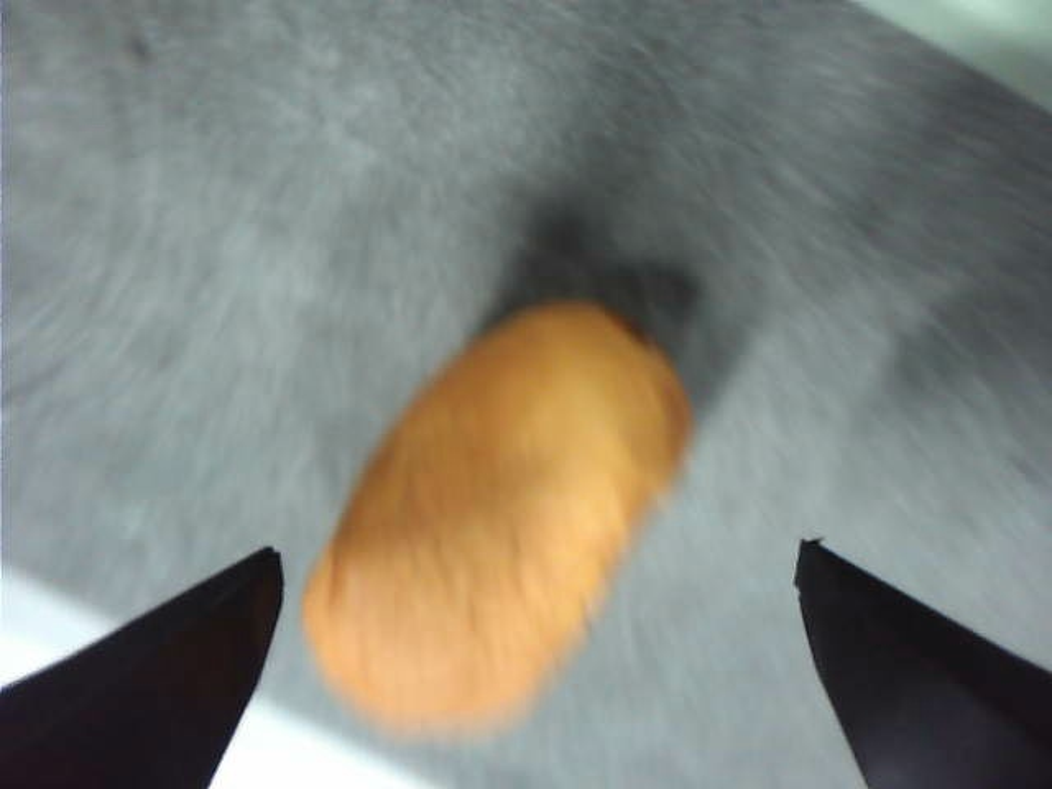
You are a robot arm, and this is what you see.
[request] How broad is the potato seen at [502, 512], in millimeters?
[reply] Roughly 47 millimeters.
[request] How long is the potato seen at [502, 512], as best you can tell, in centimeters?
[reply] Roughly 8.8 centimeters.
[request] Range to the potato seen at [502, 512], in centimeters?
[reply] Roughly 12.2 centimeters.
